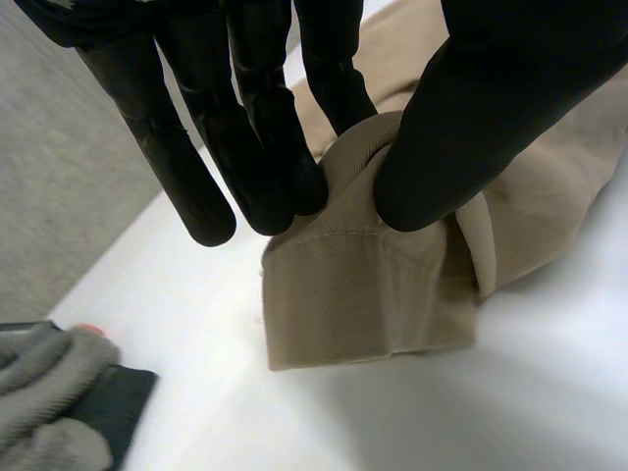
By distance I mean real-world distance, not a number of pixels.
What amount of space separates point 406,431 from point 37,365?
0.327m

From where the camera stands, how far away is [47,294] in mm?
648

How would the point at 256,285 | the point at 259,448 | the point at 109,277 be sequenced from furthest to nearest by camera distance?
the point at 109,277, the point at 256,285, the point at 259,448

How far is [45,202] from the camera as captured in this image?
62.5 centimetres

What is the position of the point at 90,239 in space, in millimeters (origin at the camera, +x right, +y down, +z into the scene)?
(-394, 2, 673)

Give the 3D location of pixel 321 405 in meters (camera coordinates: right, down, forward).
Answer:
(0.004, 0.099, 0.229)

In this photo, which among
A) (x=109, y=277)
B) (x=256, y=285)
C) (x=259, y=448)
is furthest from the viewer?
(x=109, y=277)

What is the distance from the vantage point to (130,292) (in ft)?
1.622

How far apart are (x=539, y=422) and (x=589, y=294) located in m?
0.068

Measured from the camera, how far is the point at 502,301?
0.207 m

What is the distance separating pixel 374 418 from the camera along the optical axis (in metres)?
0.206

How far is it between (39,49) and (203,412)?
627 millimetres

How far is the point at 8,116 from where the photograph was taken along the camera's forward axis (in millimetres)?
581

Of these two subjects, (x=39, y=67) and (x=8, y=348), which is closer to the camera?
(x=8, y=348)

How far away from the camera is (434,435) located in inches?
7.29

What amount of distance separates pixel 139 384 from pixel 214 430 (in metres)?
0.093

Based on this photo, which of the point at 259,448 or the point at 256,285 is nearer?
the point at 259,448

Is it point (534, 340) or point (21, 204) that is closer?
point (534, 340)

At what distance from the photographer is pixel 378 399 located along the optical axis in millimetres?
211

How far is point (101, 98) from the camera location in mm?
649

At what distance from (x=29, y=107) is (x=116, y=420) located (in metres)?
0.542

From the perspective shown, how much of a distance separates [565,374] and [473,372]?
0.040 m

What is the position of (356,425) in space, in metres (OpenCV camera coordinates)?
(0.023, 0.102, 0.209)
